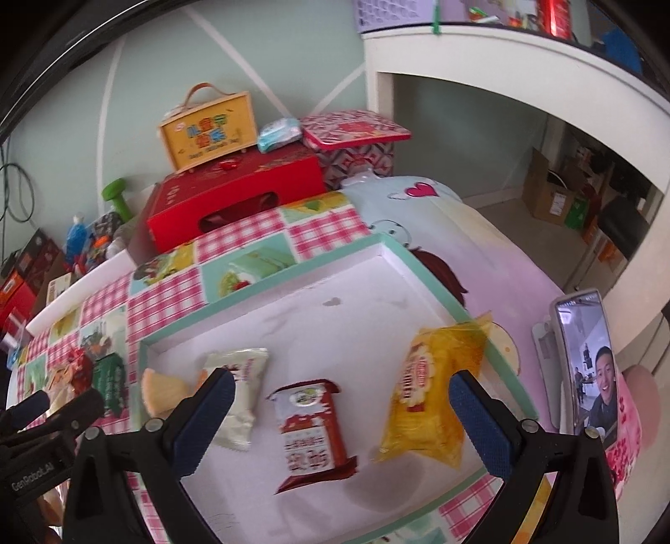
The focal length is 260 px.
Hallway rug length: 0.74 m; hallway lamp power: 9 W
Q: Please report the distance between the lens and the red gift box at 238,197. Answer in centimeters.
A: About 40.7 centimeters
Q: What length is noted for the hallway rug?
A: 0.74 m
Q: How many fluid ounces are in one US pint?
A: 16 fluid ounces
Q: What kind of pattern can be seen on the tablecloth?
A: The tablecloth has patches of pink and white gingham check alternating with printed pictures.
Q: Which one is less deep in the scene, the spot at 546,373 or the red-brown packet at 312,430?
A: The red-brown packet
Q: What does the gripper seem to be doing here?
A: It seems to be picking up or sorting packaged snacks in a shallow tray.
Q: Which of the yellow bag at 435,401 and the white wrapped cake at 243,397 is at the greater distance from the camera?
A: The white wrapped cake
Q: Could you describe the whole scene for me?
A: A two-jawed gripper reaches over a white tray with a pale green rim that holds several snack packets, set on a colourful patterned tablecloth. Behind it are red boxes and a small yellow case with a handle against a grey-green wall with white lines. On the right, a propped-up phone shows a smiling person, and a white curved desk or shelf stands behind it.
